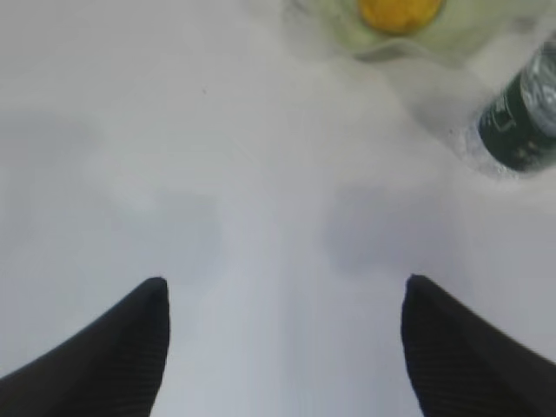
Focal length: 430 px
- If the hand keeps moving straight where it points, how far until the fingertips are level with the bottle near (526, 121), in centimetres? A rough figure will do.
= 14
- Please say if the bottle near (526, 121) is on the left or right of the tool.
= right
